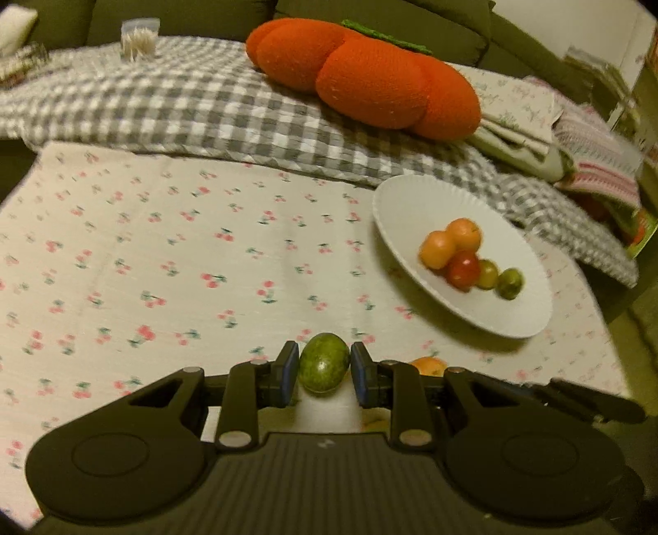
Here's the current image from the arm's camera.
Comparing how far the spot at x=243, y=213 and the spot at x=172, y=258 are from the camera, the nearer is the spot at x=172, y=258.
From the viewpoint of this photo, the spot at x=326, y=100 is three hundred six millimetres away.
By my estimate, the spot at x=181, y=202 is two hundred fifty-three millimetres from the camera.
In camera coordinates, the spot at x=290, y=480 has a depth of forty-seven millimetres.
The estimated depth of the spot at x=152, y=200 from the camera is two hundred forty-four millimetres.
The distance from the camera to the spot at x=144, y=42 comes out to three hundred forty-one millimetres.
